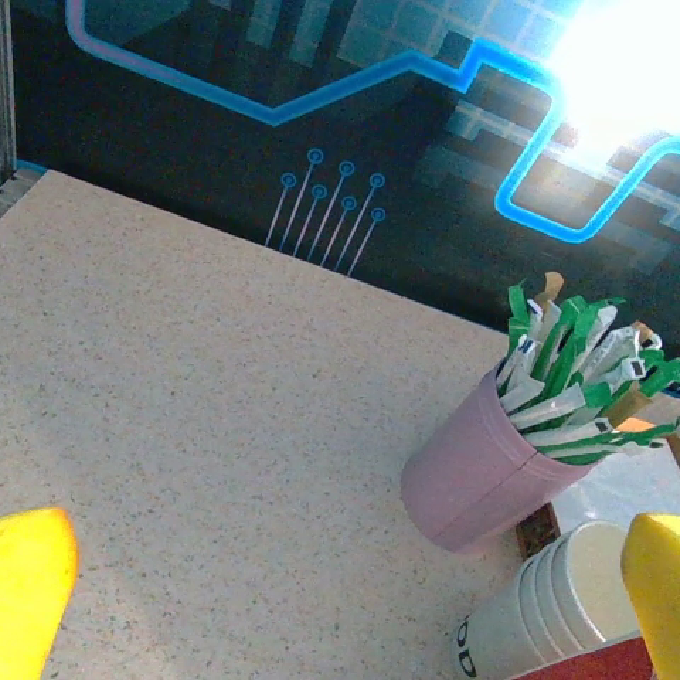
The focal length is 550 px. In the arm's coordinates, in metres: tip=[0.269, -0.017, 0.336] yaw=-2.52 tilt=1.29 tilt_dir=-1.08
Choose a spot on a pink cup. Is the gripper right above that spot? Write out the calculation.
Pink cup: pixel (476, 480)
Spot straight below the gripper: below the picture
Offset right in the picture: about 0.199 m
Offset up in the picture: about 0.181 m
Picture right, in the arm's axes = (cos(yaw), sin(yaw)) = (cos(-2.52), sin(-2.52)) = (-0.813, -0.582)
Picture up, in the arm's axes = (-sin(yaw), cos(yaw)) = (0.582, -0.813)
Move = offset right * picture right + offset up * picture up = 0.199 * (-0.813, -0.582) + 0.181 * (0.582, -0.813) = (-0.056, -0.263) m
Goal = tip + move = (0.269, -0.017) + (-0.056, -0.263) = (0.213, -0.280) m
Length of the move = sqrt((-0.056)^2 + (-0.263)^2) = 0.269 m
Lined up (within 0.02 m)? 0.269 >= 0.02, so no
